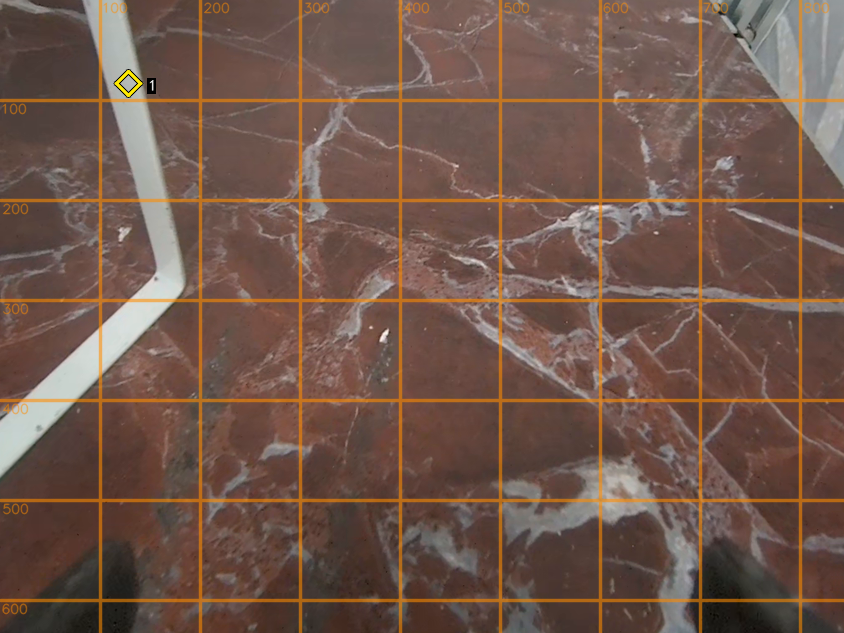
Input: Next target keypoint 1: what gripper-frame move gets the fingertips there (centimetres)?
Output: 6.6 left / 5.8 up / 7.8 forward
